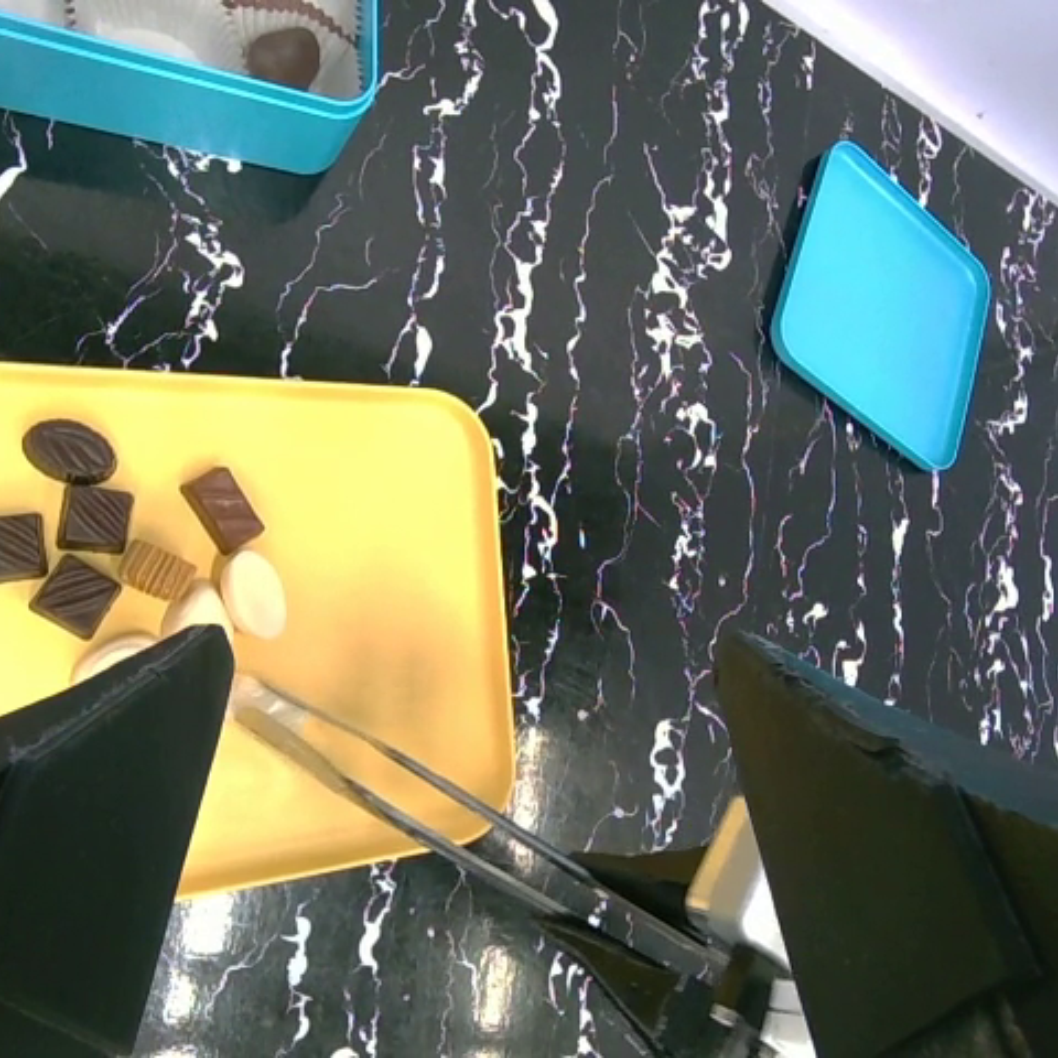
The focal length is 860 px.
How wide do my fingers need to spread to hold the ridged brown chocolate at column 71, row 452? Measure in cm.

Somewhere near 2.4 centimeters.

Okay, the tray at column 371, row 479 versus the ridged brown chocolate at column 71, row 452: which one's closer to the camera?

The ridged brown chocolate sits closer.

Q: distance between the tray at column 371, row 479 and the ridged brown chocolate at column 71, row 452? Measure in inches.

My estimate is 5.3 inches.

